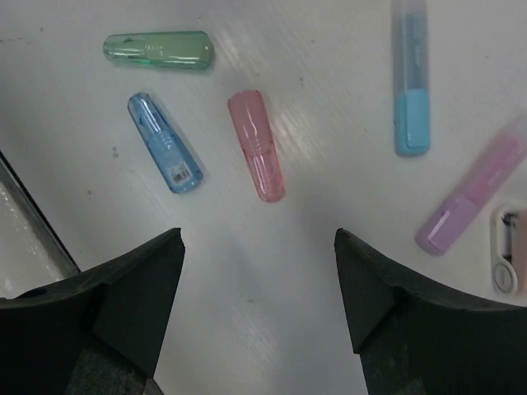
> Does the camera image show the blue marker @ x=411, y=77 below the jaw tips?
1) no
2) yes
1) no
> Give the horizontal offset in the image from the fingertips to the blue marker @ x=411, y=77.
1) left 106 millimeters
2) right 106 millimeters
2) right 106 millimeters
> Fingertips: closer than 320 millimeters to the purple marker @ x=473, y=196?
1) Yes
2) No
1) Yes
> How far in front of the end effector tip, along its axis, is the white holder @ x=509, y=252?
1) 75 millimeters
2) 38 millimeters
2) 38 millimeters
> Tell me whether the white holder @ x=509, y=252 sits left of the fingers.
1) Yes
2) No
2) No
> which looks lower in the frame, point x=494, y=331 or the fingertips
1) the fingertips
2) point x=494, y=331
2) point x=494, y=331
